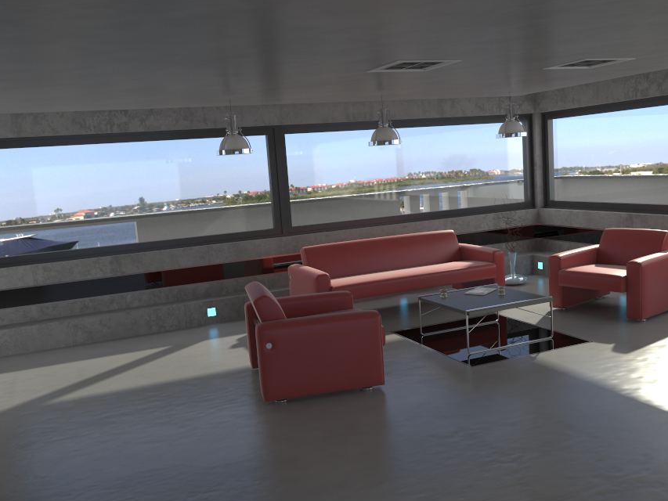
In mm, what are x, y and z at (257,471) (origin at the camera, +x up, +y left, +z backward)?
(-1416, 491, -4433)

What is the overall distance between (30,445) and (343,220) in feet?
18.4

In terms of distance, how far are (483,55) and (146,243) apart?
17.0 ft

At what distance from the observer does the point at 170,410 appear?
571 centimetres

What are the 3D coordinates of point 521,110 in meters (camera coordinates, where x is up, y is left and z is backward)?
(2.16, -2.89, -10.71)

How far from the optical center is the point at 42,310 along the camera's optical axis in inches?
329

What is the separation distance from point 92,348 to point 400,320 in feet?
11.8

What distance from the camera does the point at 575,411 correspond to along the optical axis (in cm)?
504

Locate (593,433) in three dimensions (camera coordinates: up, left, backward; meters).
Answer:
(-1.23, -1.74, -4.63)

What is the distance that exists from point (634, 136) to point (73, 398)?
7613mm

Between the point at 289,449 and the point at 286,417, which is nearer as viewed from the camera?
the point at 289,449

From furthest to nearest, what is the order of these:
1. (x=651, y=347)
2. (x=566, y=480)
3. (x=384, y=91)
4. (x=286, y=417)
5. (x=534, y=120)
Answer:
(x=534, y=120)
(x=384, y=91)
(x=651, y=347)
(x=286, y=417)
(x=566, y=480)

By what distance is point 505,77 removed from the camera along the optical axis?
275 inches

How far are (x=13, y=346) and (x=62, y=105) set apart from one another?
2.99m

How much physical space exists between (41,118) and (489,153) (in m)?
6.36

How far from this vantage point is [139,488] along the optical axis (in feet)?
14.2

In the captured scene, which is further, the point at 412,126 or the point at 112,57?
the point at 412,126

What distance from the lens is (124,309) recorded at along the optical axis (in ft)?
28.3

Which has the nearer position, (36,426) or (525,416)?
(525,416)

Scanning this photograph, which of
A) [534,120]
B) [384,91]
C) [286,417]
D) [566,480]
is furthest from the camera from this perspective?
[534,120]

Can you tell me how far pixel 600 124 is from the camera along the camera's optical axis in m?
9.83

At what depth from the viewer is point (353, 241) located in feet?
29.7

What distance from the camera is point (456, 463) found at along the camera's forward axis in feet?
14.2
